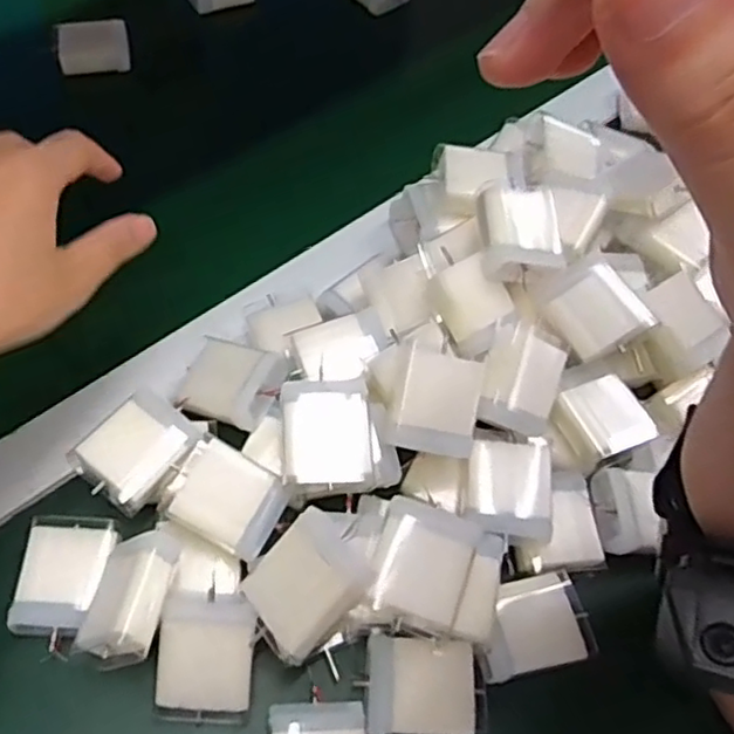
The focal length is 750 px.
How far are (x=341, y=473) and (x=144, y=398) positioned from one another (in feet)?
0.338

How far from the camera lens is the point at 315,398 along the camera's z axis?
354 millimetres

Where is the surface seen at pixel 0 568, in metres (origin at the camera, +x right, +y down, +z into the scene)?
(-0.180, 0.099, 0.352)

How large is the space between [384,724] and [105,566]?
143mm

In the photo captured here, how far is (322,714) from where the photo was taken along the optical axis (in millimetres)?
320

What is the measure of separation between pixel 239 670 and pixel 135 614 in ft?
0.178

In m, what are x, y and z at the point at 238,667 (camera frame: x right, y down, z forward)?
(-0.057, 0.131, 0.317)

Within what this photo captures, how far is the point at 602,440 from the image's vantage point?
0.380 metres

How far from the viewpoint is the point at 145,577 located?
1.001ft

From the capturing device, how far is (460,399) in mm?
361

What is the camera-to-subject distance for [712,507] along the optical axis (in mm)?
247

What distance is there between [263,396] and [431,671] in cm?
15.3

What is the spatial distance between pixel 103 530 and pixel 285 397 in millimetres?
107

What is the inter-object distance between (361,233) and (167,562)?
23.9 cm

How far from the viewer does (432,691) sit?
329 millimetres

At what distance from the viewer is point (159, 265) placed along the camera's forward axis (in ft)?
3.583

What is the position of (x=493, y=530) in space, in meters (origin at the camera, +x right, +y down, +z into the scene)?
(0.057, 0.078, 0.355)

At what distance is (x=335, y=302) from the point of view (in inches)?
16.79
